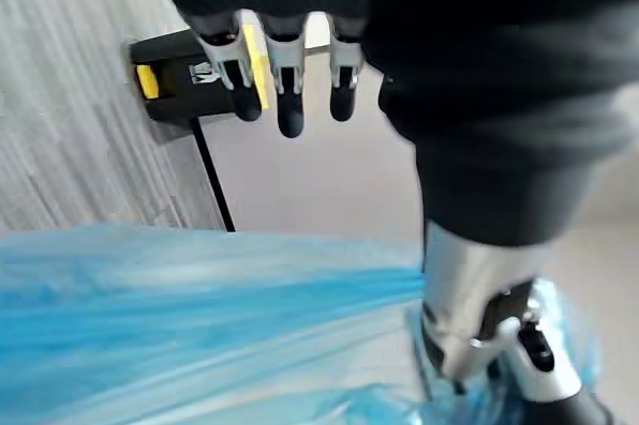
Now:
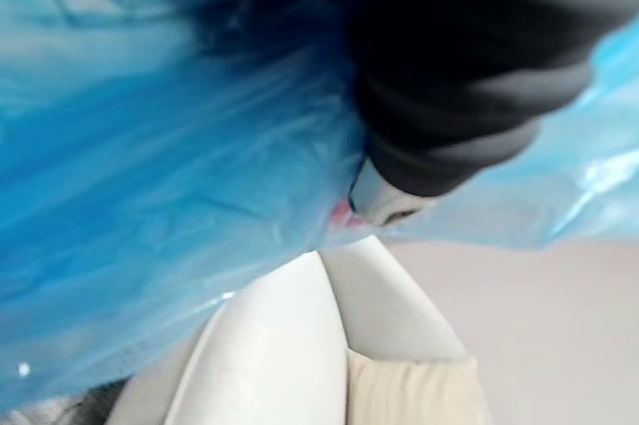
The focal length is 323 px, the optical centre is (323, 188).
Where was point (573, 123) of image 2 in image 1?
[328, 267]
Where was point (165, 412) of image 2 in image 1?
out of view
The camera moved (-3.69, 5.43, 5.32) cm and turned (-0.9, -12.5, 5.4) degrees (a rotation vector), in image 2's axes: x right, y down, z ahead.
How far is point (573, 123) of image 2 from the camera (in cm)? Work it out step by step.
In image 1: (328, 267)
Lens distortion: small
Corrected for the turn = (328, 267) rotated by (0.9, 12.5, -5.4) degrees = (407, 260)
Parallax in x = 407 - 573 = -166 px
Pixels from centre = 407 - 323 = 84 px
Depth = (focal length × move right - pixels from centre × move ahead) / parallax = (323 × (-3.69) - 84 × 5.32) / (-166) = (-1191.87 - 446.88) / (-166) = -1638.75 / (-166) = 9.9 cm
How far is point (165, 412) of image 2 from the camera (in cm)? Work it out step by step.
In image 1: out of view, so can't triangulate
Depth by eye ≈ 41.3 cm
